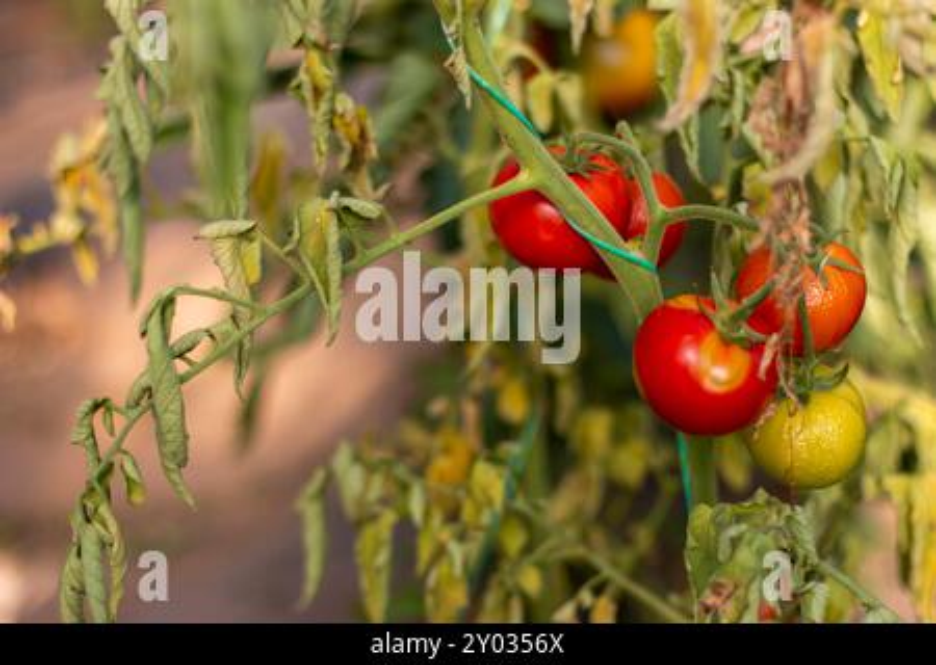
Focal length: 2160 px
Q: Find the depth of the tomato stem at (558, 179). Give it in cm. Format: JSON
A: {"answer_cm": 92.4}
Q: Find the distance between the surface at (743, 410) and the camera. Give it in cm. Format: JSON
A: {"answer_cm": 91.4}
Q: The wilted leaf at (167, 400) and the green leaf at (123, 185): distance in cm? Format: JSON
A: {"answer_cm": 16.2}
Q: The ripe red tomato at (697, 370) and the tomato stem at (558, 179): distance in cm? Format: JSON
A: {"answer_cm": 10.2}
